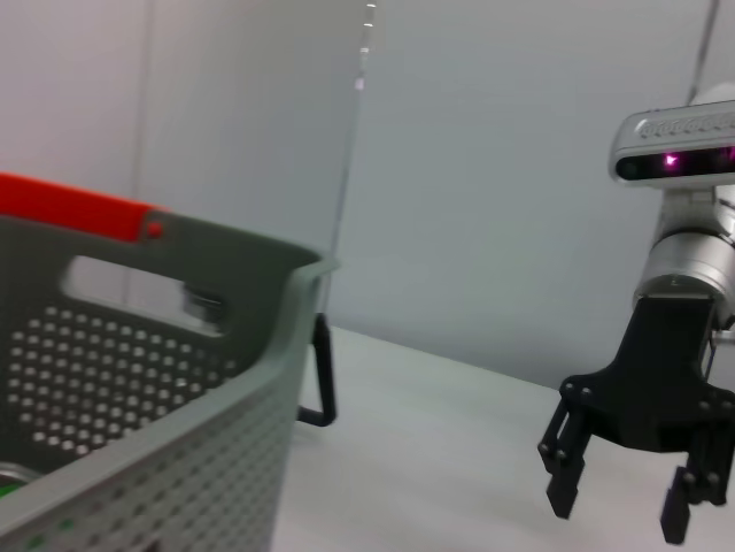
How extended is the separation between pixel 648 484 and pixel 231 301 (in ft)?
1.432

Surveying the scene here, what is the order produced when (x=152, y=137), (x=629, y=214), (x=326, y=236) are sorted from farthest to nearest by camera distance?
(x=326, y=236), (x=629, y=214), (x=152, y=137)

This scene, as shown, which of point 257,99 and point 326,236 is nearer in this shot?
point 257,99

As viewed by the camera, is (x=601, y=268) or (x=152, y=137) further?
(x=601, y=268)

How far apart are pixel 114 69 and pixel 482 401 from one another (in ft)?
1.570

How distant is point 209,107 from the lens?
63.6 cm

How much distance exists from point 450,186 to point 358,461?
43.0cm

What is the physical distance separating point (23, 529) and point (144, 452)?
36 millimetres

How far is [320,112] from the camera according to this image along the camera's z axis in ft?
2.734

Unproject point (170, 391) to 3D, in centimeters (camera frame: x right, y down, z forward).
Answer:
(-10.9, 6.4, 40.4)

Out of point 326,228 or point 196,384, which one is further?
point 326,228

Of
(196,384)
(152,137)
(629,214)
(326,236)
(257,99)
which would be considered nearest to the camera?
(196,384)

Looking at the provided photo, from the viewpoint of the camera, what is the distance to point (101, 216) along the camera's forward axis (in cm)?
40.6

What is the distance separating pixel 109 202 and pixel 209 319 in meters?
0.146

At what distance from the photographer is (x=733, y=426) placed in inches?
14.63

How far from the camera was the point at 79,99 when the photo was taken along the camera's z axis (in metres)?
0.499

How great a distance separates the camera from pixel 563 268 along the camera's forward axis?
0.854 m

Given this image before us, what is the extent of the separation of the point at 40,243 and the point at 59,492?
28.1cm

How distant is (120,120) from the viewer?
539 millimetres

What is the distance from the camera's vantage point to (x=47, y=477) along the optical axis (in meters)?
0.174

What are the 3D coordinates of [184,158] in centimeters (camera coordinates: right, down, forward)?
(-15.5, -10.9, 62.0)

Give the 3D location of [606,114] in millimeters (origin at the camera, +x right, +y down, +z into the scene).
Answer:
(283, -192, 810)

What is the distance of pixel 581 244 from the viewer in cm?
84.2
